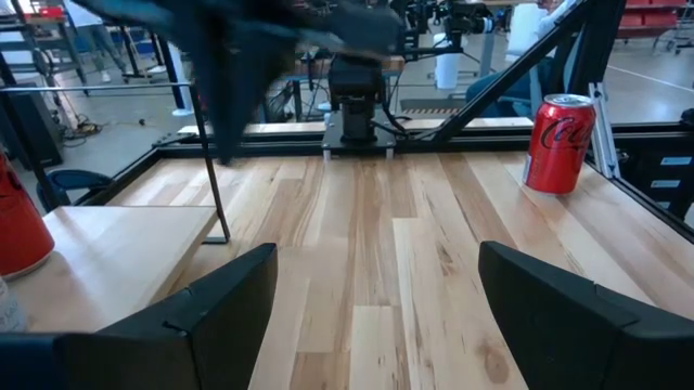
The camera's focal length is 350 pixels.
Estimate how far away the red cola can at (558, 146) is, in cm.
43.7
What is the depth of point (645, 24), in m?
5.066
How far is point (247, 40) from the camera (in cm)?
17.8
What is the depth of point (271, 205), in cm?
48.0
